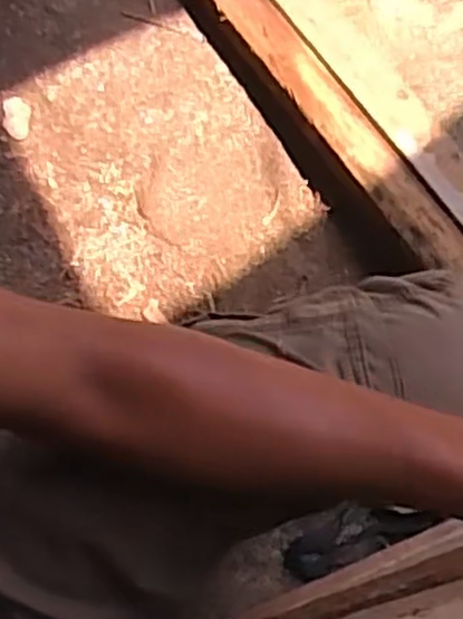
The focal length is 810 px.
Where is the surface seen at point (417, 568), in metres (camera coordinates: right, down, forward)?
(0.195, 0.271, 0.837)

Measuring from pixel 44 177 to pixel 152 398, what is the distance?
0.661 meters

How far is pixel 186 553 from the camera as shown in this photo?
19.10 inches

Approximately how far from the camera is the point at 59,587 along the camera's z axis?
0.490 meters

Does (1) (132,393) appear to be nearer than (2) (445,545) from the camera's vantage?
Yes

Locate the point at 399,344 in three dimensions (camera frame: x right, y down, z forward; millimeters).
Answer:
(96, 20, 460)

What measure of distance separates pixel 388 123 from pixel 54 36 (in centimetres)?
44.5

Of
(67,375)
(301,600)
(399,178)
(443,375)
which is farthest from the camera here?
(399,178)

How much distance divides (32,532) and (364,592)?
461mm

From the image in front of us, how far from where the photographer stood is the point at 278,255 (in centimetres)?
97.1

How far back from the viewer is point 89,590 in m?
0.498

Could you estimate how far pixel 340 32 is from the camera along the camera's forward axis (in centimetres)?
102.3

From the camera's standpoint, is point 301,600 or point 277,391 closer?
point 277,391

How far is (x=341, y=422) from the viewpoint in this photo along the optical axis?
1.308ft

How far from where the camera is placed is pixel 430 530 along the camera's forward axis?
2.883 feet

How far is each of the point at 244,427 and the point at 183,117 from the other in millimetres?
685

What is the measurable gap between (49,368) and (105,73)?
735 mm

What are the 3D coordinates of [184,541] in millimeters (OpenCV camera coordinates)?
(-28, 139, 479)

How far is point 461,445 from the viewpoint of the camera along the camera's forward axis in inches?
15.65

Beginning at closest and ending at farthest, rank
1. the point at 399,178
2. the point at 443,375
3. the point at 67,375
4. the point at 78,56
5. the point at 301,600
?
the point at 67,375
the point at 443,375
the point at 301,600
the point at 399,178
the point at 78,56

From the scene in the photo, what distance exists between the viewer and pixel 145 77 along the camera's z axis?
103.2 centimetres

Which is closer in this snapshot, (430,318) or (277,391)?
(277,391)

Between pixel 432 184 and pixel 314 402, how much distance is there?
597 millimetres
